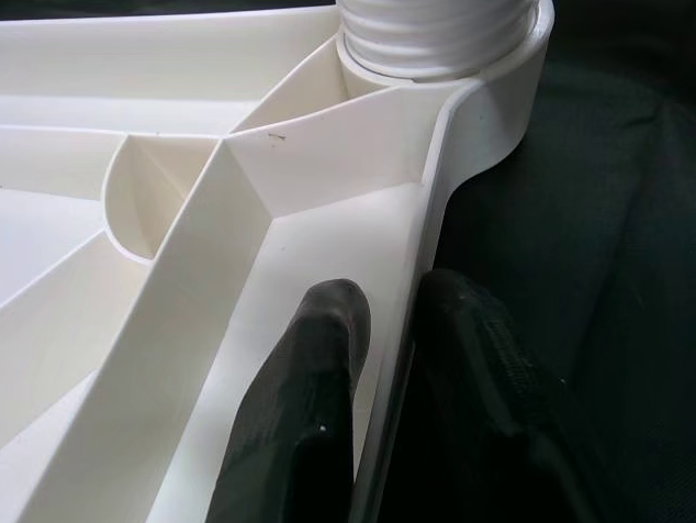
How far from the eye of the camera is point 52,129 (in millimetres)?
154

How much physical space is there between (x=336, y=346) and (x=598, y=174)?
0.096 meters

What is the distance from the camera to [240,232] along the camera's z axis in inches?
5.42

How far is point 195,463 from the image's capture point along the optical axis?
0.115m

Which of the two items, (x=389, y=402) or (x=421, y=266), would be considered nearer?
(x=389, y=402)

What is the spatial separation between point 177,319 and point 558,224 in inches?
3.91

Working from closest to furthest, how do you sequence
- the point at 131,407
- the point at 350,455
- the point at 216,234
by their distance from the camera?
1. the point at 350,455
2. the point at 131,407
3. the point at 216,234

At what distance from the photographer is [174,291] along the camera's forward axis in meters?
0.113

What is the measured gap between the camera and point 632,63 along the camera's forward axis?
0.447ft

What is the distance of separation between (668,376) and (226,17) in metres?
0.154

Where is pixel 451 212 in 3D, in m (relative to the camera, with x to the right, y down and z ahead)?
(0.030, -0.014, 0.129)

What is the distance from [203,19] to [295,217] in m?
0.070

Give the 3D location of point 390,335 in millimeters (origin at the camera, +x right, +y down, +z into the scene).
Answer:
(8, 14, 87)

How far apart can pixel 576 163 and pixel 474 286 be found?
0.204ft

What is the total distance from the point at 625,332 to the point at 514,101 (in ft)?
0.197

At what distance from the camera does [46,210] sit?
17.5 cm

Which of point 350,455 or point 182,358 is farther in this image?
point 182,358

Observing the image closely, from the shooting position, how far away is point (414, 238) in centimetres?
9.7

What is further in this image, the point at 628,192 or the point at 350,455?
the point at 628,192

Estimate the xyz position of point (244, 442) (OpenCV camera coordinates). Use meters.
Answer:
(-0.014, 0.024, 0.061)

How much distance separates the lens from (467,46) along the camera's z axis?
3.90 inches

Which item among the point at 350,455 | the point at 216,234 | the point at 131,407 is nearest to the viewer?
the point at 350,455

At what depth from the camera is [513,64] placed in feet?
0.339
